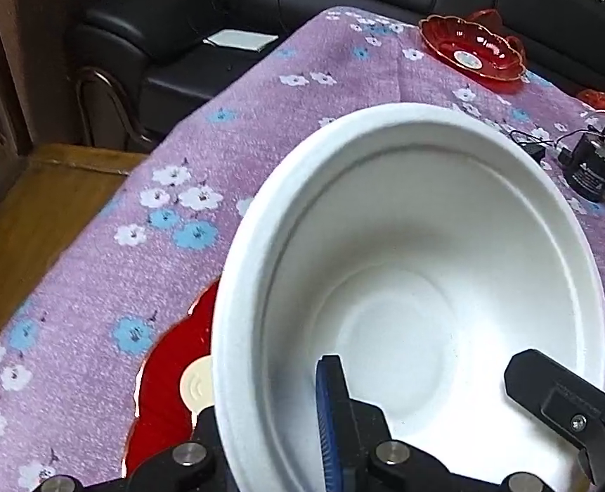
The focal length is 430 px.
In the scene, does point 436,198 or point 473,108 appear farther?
point 473,108

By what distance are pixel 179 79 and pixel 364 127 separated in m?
1.10

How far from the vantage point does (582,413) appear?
10.1 cm

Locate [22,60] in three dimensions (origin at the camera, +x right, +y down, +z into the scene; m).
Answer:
(-0.764, -0.514, 0.924)

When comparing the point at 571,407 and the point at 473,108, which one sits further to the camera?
the point at 473,108

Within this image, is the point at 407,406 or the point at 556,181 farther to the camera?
the point at 556,181

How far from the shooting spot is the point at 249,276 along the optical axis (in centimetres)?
8.2

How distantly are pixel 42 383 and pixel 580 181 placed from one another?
19.79 inches

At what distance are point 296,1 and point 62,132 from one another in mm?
877

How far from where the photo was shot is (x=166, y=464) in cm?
7.4

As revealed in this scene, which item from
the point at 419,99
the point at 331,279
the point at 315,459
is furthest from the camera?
the point at 419,99

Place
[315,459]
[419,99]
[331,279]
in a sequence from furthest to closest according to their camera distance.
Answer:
[419,99] > [331,279] > [315,459]

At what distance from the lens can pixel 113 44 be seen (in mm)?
1027

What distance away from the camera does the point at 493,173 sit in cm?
12.7

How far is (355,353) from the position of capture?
136 mm

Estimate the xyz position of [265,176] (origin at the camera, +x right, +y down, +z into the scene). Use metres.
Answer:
(-0.026, -0.050, 0.309)

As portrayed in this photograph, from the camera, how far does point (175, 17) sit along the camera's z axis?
1112 mm

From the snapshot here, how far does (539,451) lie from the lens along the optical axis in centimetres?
11.7

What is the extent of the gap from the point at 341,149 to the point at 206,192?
0.661ft

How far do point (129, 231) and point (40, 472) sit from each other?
0.506ft

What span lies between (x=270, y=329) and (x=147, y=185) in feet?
0.70

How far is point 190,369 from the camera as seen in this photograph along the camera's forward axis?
13.3 cm

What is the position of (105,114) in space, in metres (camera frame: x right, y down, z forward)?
(-0.611, -0.414, 1.206)
